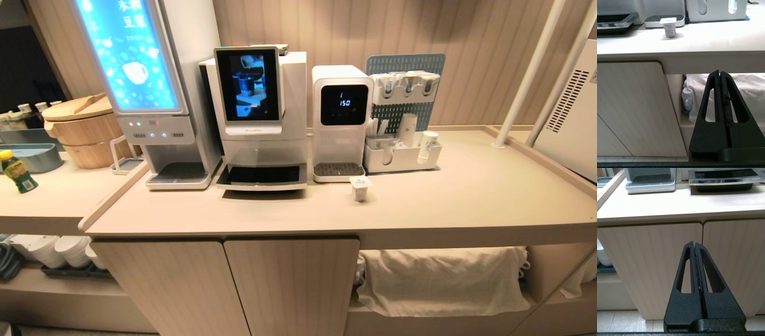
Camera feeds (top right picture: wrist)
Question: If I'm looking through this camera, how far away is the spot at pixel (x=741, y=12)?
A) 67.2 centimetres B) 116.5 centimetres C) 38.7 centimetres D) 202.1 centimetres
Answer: A

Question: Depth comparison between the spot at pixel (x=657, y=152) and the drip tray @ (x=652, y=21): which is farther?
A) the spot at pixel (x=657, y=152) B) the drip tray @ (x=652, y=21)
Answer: A

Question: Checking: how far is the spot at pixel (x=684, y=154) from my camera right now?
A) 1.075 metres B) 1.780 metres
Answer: A

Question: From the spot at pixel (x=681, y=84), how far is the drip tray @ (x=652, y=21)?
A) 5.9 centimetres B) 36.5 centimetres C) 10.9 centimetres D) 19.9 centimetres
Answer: B

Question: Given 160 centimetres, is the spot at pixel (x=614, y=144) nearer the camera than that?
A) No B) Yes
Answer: B

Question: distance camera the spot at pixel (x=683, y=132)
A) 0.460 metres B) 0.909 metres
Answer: B

